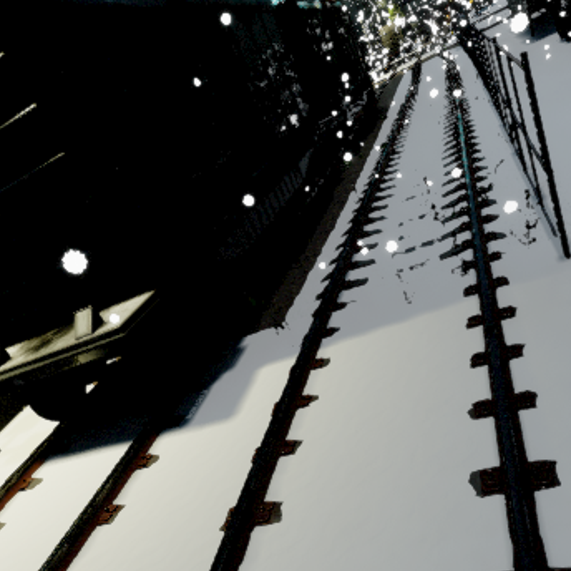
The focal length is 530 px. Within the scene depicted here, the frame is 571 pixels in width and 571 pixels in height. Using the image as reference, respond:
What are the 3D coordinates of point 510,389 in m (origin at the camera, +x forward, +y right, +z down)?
(4.24, 1.81, 0.86)

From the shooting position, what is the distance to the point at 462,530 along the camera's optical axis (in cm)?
319

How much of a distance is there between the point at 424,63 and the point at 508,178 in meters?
37.7

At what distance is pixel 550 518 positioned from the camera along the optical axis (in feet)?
9.89

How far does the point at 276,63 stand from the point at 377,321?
9.82 meters

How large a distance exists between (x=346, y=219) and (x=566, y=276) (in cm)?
698

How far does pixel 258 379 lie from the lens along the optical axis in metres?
6.53

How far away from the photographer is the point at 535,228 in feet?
21.6

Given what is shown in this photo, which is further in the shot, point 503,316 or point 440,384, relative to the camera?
point 503,316

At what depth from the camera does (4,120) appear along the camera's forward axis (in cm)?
625

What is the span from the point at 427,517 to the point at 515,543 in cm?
70

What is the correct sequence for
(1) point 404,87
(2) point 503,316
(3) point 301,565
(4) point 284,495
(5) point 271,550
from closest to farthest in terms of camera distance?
(3) point 301,565 → (5) point 271,550 → (4) point 284,495 → (2) point 503,316 → (1) point 404,87

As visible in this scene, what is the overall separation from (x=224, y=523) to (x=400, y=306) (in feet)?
11.8

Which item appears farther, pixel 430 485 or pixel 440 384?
pixel 440 384

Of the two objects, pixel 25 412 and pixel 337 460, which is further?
pixel 25 412

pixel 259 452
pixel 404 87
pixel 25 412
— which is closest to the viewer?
pixel 259 452

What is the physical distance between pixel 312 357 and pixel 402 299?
1419mm

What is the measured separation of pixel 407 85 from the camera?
34095 mm

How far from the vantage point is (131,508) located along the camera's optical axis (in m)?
5.05

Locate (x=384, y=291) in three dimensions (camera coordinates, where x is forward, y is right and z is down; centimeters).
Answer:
(747, 136, 14)

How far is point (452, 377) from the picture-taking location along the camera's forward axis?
188 inches

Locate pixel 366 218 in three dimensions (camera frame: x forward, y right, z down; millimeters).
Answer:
(11093, 1609, -1244)

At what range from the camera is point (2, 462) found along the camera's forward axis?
25.6 feet
